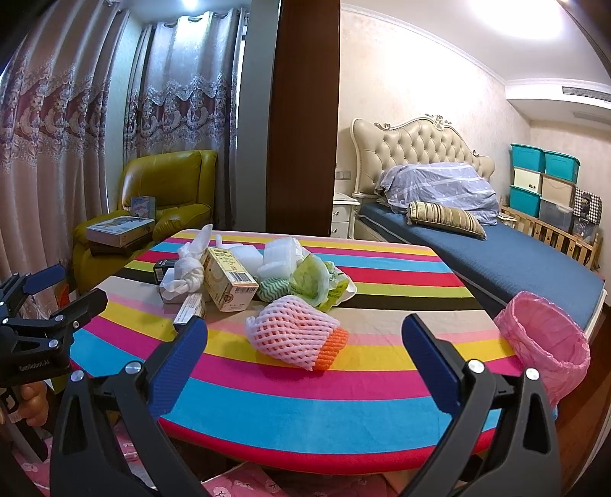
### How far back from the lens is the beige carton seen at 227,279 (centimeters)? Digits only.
31.1

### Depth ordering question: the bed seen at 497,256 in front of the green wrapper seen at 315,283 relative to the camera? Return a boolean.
false

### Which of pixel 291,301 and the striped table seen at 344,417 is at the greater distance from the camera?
pixel 291,301

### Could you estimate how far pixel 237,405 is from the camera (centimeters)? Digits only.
20.1

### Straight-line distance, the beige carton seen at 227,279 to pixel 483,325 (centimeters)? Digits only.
42.8

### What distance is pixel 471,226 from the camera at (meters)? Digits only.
1.235

